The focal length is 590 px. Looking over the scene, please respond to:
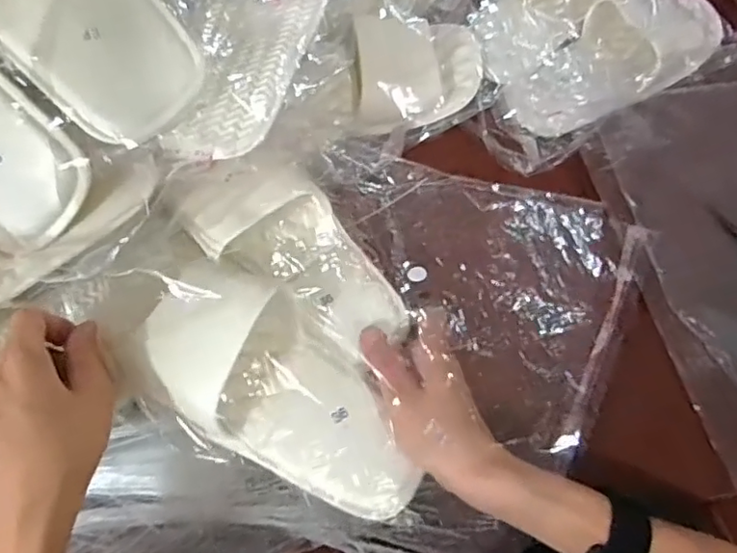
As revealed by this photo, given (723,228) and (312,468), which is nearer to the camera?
(312,468)

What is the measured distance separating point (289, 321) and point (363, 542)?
5.93 inches

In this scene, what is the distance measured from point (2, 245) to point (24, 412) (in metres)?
0.124

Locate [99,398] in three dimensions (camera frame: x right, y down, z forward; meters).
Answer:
(-0.152, 0.068, 0.329)

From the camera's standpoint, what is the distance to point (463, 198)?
45.2 centimetres

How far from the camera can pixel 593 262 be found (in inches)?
16.72

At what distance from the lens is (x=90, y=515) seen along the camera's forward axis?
389 mm

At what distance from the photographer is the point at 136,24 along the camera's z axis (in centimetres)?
34.7

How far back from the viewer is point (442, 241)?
1.486 feet

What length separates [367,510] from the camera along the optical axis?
0.344 meters

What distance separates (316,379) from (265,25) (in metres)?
0.246

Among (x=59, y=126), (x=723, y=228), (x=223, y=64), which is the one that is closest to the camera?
(x=59, y=126)

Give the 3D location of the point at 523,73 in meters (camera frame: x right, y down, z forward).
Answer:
(0.140, -0.185, 0.533)

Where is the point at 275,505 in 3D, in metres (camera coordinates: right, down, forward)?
(-0.062, 0.149, 0.390)

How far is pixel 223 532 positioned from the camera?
0.388 meters

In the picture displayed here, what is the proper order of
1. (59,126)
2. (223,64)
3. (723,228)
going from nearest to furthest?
(59,126) < (223,64) < (723,228)

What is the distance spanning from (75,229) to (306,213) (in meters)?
0.159

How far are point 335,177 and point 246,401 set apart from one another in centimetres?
17.2

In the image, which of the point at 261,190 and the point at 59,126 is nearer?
the point at 59,126

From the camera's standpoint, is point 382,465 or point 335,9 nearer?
point 382,465

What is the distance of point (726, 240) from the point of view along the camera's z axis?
0.494 metres

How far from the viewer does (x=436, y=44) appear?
1.783ft

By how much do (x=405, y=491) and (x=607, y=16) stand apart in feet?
1.535
